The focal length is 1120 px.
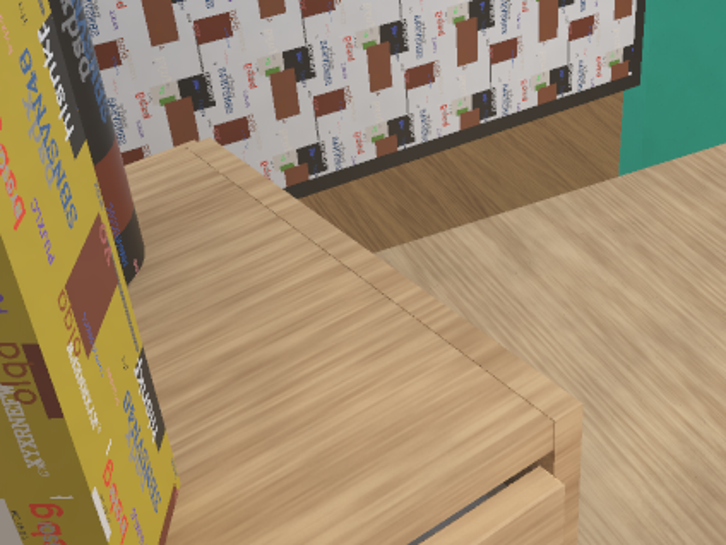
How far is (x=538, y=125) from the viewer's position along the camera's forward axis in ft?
9.048

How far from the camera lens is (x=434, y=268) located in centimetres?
87.6

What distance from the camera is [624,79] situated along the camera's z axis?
792 mm

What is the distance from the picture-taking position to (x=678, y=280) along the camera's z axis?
0.835 metres

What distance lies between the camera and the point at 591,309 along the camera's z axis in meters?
0.815

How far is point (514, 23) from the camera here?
72.2 centimetres

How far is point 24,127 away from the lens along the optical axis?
241 millimetres

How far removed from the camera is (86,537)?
0.277 metres

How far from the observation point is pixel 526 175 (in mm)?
2569

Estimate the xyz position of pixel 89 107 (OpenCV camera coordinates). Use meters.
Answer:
(-0.090, -0.055, 0.388)
